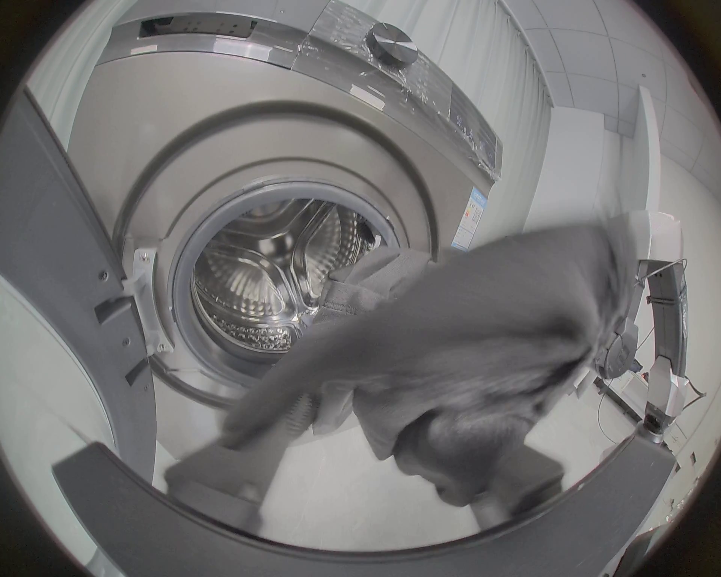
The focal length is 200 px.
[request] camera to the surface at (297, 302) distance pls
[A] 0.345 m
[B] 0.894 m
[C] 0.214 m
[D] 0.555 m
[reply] [D]
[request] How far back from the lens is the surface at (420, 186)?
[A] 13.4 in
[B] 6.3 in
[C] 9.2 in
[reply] [C]
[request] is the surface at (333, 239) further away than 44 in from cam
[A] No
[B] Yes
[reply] [A]
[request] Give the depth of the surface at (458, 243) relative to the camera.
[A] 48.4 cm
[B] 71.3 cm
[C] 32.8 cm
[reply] [C]
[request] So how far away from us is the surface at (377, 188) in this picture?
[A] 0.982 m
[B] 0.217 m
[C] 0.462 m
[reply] [B]
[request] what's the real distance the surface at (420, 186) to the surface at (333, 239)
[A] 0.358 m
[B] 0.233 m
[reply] [A]
